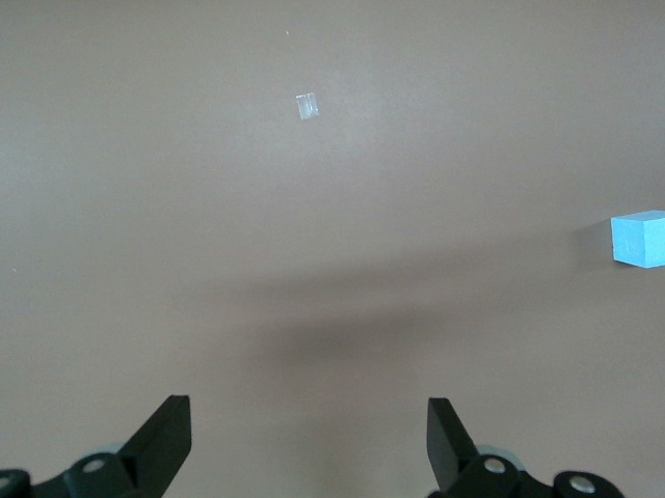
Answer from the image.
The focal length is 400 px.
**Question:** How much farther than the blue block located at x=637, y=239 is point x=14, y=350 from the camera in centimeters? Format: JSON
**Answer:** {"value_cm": 8.6}

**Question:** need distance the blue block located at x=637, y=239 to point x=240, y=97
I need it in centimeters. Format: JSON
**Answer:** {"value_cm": 54.4}

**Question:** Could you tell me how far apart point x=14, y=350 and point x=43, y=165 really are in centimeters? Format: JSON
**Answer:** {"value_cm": 28.3}

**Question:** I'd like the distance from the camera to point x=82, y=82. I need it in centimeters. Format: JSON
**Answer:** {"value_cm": 52.3}

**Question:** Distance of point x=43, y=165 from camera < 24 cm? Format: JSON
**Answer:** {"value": false}

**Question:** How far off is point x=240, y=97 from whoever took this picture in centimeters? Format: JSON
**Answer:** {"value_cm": 52.3}

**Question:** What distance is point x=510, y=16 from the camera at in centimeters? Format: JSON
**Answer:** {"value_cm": 49.8}

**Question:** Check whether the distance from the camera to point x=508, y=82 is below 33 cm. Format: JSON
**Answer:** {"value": false}

